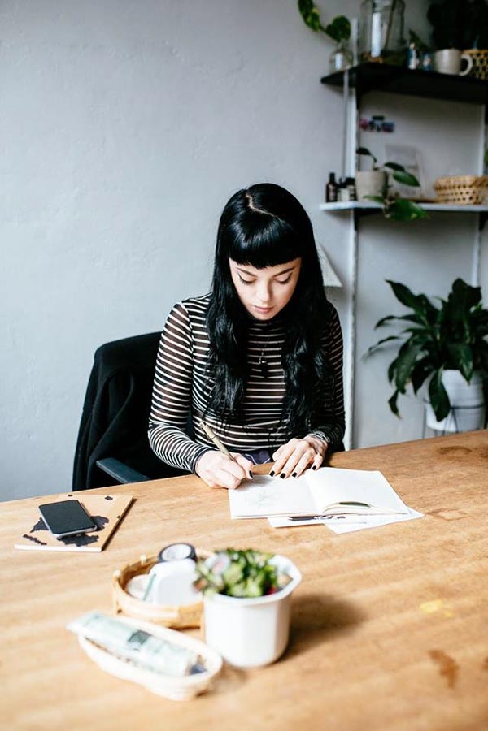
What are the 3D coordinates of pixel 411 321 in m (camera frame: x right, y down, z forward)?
(0.78, -0.21, 2.99)

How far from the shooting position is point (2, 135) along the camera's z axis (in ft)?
7.04

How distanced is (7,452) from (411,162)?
214 centimetres

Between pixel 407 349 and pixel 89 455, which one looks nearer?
pixel 89 455

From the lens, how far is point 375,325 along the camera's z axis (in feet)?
9.90

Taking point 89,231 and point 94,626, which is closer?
point 94,626

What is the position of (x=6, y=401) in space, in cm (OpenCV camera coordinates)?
(-85, 13, 231)

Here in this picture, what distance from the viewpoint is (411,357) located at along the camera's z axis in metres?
2.77

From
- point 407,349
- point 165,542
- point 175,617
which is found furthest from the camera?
point 407,349

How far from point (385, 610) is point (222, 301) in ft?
2.94

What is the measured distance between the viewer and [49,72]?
218 cm

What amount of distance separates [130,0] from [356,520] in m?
2.04

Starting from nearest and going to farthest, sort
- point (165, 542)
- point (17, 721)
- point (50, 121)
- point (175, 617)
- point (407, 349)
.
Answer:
point (17, 721) < point (175, 617) < point (165, 542) < point (50, 121) < point (407, 349)

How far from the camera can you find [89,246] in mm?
2346

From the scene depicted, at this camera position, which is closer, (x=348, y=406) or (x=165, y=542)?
(x=165, y=542)

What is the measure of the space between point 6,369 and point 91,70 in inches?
42.9

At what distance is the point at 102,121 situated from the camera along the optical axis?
2295 millimetres

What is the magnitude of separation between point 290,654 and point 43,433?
1.81 m

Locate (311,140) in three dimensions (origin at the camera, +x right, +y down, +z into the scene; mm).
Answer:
(286, -947, 2719)

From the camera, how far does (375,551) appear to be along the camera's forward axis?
1020 mm

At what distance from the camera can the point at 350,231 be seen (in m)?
2.87

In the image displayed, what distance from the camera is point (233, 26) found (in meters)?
2.48

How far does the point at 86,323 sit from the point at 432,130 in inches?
72.7
